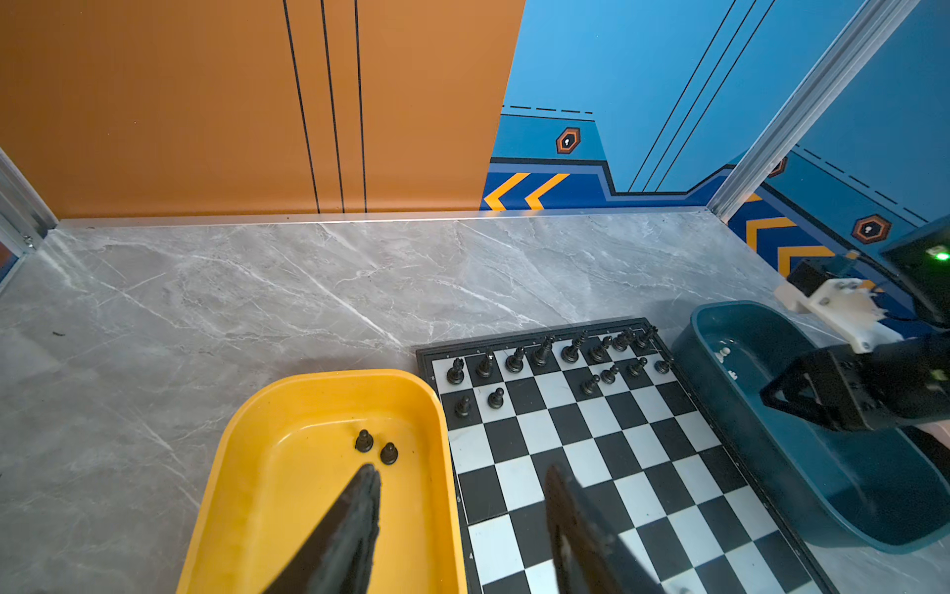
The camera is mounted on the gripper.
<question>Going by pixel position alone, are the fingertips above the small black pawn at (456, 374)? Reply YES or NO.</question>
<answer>NO.</answer>
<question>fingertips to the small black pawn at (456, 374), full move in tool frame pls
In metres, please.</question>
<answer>0.003 metres to the left / 0.138 metres down / 0.210 metres forward.</answer>
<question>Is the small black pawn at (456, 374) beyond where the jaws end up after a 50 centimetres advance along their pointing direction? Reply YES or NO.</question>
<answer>NO.</answer>
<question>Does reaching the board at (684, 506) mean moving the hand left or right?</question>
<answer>Right.</answer>
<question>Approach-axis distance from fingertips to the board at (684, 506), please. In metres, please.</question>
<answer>0.128 metres.</answer>
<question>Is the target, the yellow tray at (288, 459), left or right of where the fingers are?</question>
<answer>Left.</answer>
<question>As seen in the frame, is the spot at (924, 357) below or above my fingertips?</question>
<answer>Above.</answer>
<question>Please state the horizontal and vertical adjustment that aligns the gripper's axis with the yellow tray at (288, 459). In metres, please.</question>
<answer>0.150 metres to the left / 0.166 metres down.</answer>
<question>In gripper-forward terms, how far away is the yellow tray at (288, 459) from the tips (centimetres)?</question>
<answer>14.0 centimetres.</answer>
